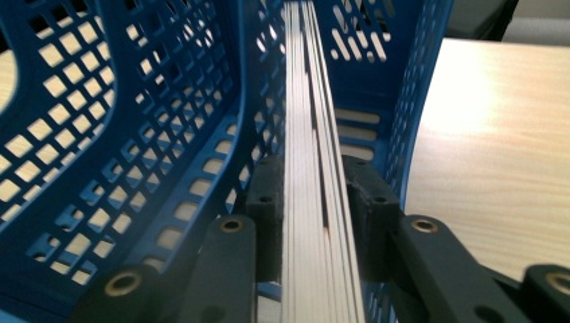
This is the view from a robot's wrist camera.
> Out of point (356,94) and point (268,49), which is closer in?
point (268,49)
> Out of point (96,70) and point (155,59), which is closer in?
point (155,59)
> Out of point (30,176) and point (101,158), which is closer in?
point (101,158)
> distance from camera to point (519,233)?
20.2 centimetres
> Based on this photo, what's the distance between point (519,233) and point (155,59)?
28.0 centimetres
